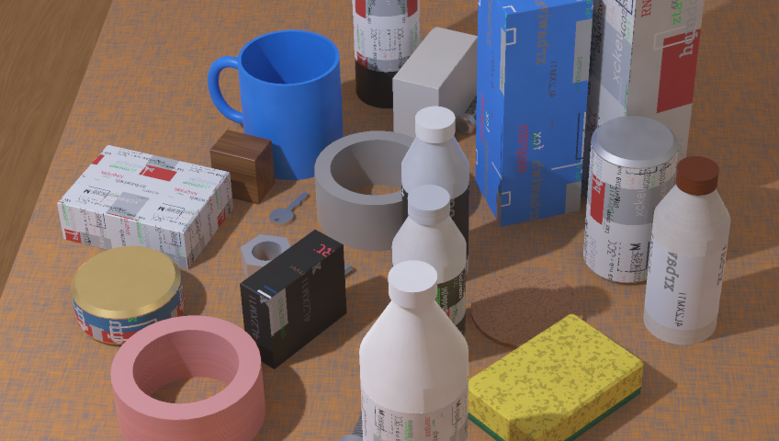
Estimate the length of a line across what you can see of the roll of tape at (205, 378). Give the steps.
Physical size: about 10.7 cm
Edge pixels: (111, 378), (262, 378)
Size in the image = 262 - 111 = 151 px
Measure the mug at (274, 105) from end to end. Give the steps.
Physical size: about 12.7 cm
Edge pixels: (271, 32), (278, 178)
Size in the image = sqrt((278 - 271)^2 + (178 - 32)^2) = 146 px
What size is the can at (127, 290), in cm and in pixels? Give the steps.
Physical size: about 8.6 cm
Edge pixels: (76, 315), (178, 266)
Size in the image = sqrt((178 - 76)^2 + (315 - 266)^2) = 113 px
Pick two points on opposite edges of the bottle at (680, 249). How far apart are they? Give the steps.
Physical size: about 5.5 cm
Edge pixels: (650, 246), (726, 254)
Size in the image = sqrt((726 - 650)^2 + (254 - 246)^2) = 76 px
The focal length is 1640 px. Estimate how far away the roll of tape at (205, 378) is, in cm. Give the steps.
Depth = focal length * physical size / size in the image = 1640 * 10.7 / 151 = 116.2 cm
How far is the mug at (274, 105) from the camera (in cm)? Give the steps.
Depth = focal length * physical size / size in the image = 1640 * 12.7 / 146 = 142.7 cm
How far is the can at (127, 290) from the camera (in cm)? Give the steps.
Depth = focal length * physical size / size in the image = 1640 * 8.6 / 113 = 124.8 cm
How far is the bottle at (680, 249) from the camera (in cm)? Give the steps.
Depth = focal length * physical size / size in the image = 1640 * 5.5 / 76 = 118.7 cm
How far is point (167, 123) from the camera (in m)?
1.491
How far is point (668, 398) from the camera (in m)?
1.206
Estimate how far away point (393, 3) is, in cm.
143.4
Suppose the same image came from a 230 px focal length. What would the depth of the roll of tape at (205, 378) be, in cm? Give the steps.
Depth = focal length * physical size / size in the image = 230 * 10.7 / 151 = 16.3 cm
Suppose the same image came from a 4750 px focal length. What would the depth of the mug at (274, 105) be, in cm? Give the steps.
Depth = focal length * physical size / size in the image = 4750 * 12.7 / 146 = 413.2 cm
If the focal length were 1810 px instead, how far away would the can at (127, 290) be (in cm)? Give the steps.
Depth = focal length * physical size / size in the image = 1810 * 8.6 / 113 = 137.8 cm
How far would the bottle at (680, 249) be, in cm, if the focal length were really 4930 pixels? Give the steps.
Depth = focal length * physical size / size in the image = 4930 * 5.5 / 76 = 356.8 cm
